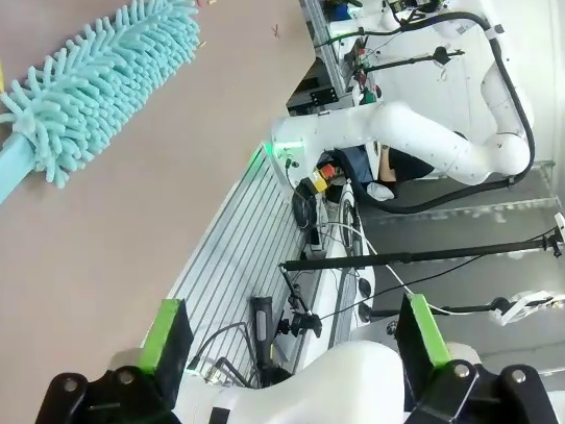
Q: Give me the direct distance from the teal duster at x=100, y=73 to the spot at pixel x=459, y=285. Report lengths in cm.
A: 313 cm
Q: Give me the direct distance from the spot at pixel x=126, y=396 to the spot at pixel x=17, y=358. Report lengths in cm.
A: 25 cm
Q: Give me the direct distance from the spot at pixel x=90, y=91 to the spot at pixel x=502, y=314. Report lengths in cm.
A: 161 cm
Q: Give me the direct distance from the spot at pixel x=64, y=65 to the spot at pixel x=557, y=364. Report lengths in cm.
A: 308 cm
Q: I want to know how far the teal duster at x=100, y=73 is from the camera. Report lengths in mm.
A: 298 mm
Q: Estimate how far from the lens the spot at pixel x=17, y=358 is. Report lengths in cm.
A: 24 cm
